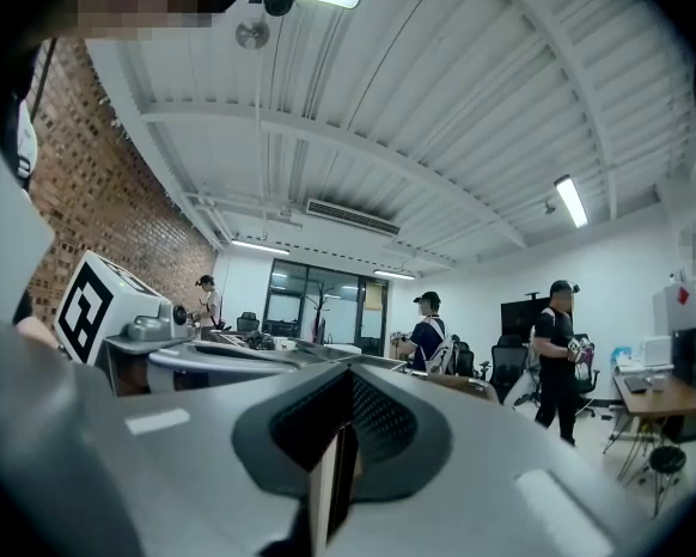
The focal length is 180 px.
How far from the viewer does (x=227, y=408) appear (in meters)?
0.053

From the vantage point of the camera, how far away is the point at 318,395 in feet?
0.264

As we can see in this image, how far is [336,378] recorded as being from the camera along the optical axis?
9.6 cm

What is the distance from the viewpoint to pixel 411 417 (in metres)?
0.058

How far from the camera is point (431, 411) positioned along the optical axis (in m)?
0.058

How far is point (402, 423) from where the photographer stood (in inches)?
2.45

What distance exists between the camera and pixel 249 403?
0.192ft

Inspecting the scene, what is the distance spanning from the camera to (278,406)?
0.199 ft

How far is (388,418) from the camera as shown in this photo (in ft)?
0.235
